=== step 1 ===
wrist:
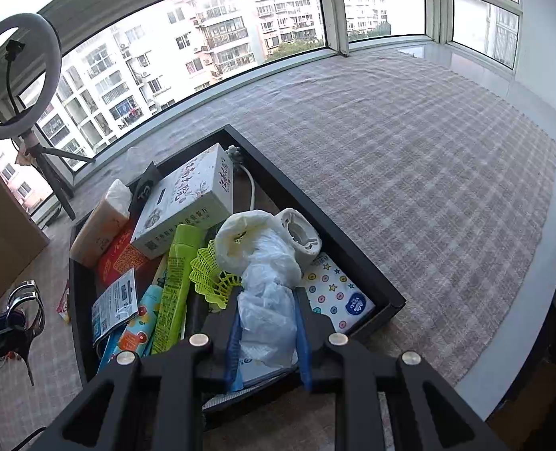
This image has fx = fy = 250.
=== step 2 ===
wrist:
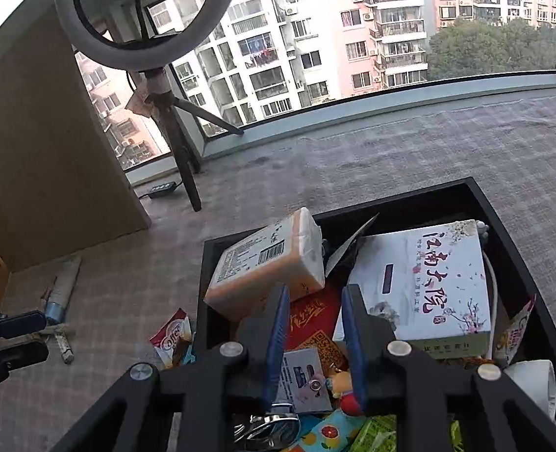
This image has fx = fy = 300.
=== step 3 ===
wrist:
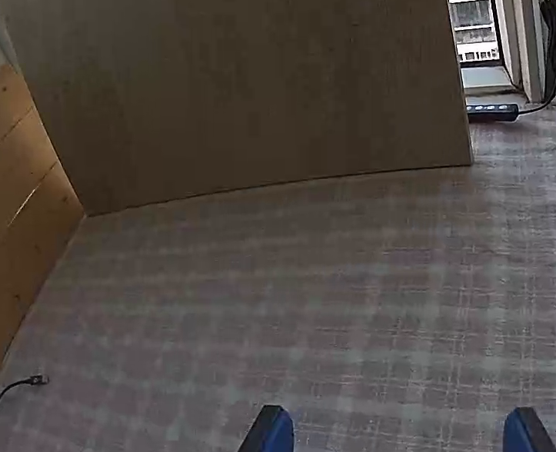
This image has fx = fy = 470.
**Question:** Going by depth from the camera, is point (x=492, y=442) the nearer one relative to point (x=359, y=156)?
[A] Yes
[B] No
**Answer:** [A]

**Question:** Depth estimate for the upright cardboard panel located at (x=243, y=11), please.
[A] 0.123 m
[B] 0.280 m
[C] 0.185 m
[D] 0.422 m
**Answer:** [D]

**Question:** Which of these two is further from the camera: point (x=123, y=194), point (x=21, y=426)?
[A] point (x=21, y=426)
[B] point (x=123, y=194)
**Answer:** [B]

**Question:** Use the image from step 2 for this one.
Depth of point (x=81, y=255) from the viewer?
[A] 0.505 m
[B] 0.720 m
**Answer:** [A]

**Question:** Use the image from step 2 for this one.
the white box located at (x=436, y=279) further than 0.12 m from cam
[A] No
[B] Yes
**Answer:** [B]

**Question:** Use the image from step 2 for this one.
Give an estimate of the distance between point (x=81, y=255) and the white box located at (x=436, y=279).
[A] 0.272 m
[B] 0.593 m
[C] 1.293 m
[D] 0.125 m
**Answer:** [B]

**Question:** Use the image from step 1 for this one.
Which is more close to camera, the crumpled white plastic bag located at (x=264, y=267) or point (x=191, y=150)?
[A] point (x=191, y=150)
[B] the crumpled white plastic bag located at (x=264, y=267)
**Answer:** [B]

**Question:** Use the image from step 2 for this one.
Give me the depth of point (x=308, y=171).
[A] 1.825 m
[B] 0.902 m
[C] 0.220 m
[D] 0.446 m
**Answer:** [D]

